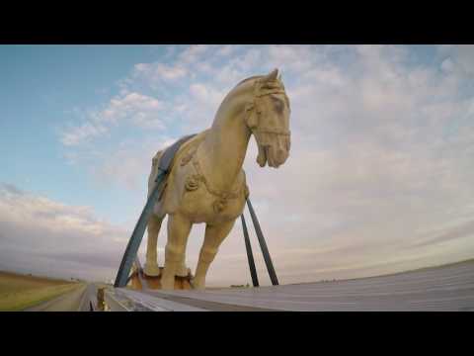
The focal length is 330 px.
What size is the white horse statue along its longest edge?
A) 2.50 m
B) 4.72 m
C) 1.32 m
=> A)
camera to the white horse statue distance pls
A) 1.80 m
B) 6.51 m
C) 3.42 m
=> C)
